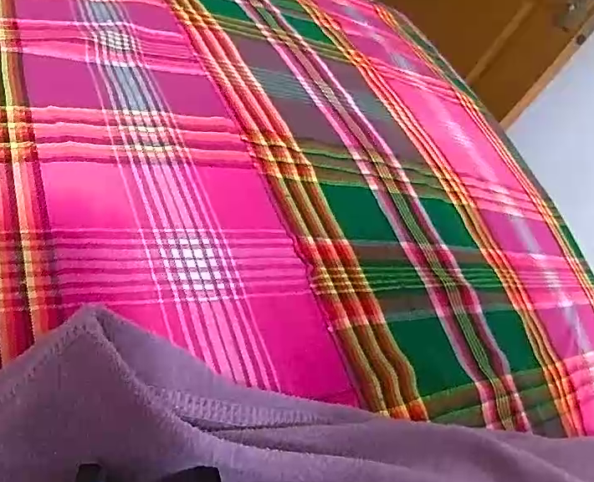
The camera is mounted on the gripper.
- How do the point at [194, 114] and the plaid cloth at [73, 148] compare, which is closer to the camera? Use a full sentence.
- For the point at [194, 114] versus the plaid cloth at [73, 148], closer to the camera is the plaid cloth at [73, 148].
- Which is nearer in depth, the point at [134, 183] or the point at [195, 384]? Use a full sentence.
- Of the point at [134, 183] and the point at [195, 384], nearest the camera position is the point at [195, 384].
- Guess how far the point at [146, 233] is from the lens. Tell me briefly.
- The point at [146, 233] sits 17.6cm from the camera.
